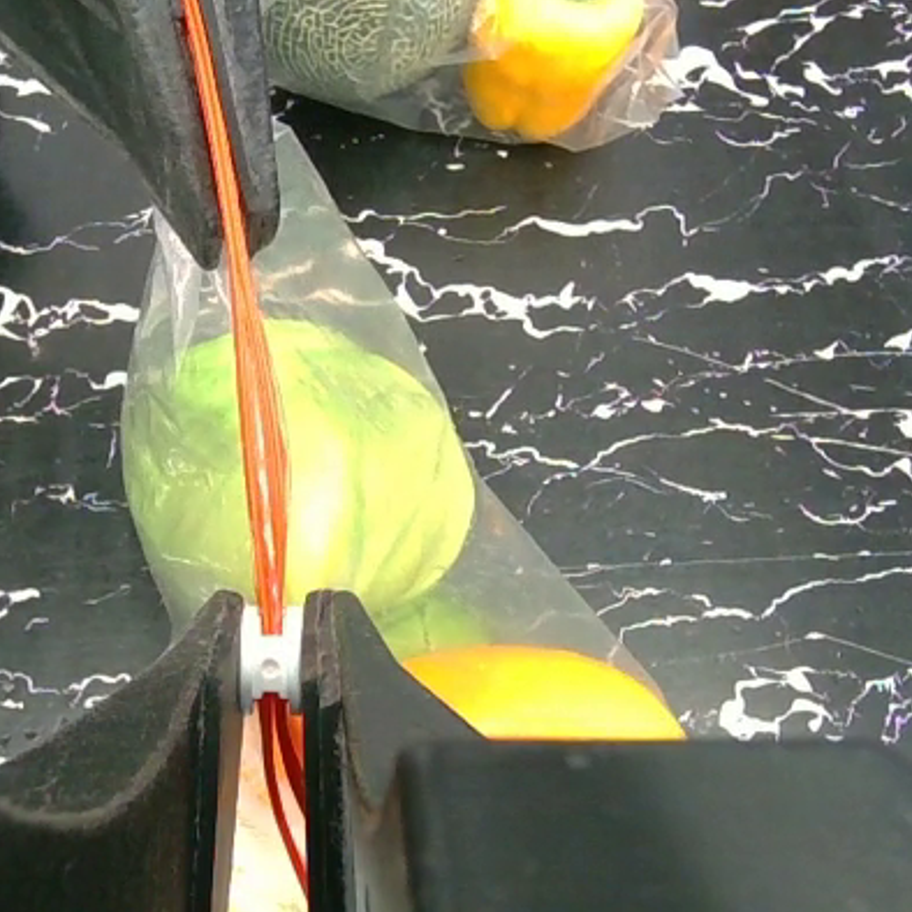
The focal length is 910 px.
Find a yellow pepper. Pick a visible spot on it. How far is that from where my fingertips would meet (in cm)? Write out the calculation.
Where the fingertips would meet: pixel (280, 606), depth ≈ 14.9 cm
Yellow pepper: pixel (556, 21), depth ≈ 35.9 cm
Forward = object depth - fingertip depth = 35.9 - 14.9 = 21.0 cm
Right of the fingertips ≈ 9.8 cm
Down from the fingertips ≈ -20.8 cm
Straight-line distance = sqrt(forward^2 + right^2 + down^2) = sqrt(21.0^2 + 9.8^2 + (-20.8)^2) = 31.1 cm
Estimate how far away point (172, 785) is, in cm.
7.1
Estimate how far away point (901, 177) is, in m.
0.424
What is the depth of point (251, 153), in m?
0.139
